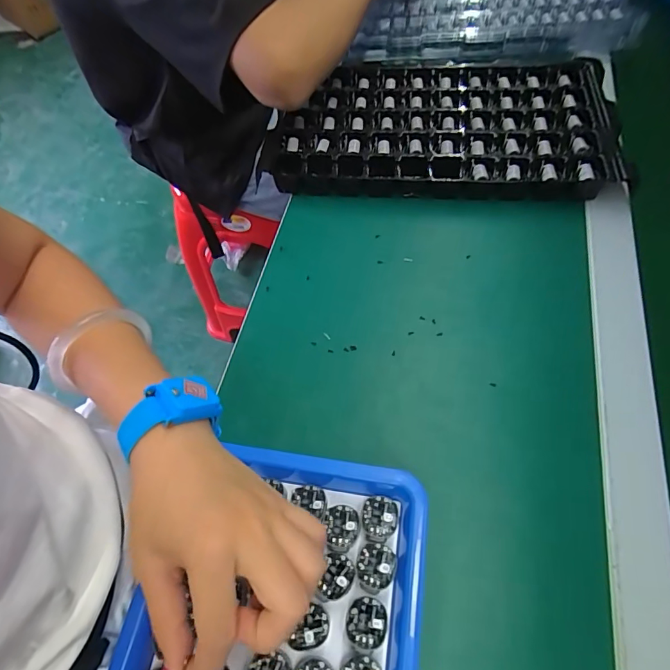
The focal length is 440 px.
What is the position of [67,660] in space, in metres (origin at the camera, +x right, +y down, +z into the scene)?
(-0.141, 0.172, 0.232)

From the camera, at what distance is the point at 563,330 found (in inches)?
14.49

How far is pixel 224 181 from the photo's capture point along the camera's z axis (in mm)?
710

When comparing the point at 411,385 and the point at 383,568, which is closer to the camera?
the point at 383,568

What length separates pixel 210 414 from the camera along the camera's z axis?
0.266 meters

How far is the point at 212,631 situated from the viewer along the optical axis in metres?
0.197

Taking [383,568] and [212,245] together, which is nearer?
[383,568]

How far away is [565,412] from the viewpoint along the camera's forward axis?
33.4cm

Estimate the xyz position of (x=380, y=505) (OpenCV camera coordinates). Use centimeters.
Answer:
(3.2, 11.7, 30.2)

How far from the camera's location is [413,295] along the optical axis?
39.5 cm

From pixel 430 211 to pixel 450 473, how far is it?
25.8cm

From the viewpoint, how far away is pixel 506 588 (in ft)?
0.938

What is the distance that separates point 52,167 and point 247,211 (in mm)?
1167

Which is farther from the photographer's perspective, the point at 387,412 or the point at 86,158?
the point at 86,158

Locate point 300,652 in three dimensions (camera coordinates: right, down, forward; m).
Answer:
(-0.021, 0.190, 0.264)

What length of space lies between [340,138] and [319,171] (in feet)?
0.182

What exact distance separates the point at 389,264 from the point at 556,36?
0.378m

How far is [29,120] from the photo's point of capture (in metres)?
1.671

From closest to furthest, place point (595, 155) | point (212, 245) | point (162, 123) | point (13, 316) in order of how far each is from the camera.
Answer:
point (13, 316) < point (595, 155) < point (162, 123) < point (212, 245)

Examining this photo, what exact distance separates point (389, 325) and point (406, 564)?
18.6 centimetres

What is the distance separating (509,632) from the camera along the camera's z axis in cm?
27.3

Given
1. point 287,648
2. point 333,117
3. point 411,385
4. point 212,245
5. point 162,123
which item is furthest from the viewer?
point 212,245

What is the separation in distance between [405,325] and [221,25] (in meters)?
0.322
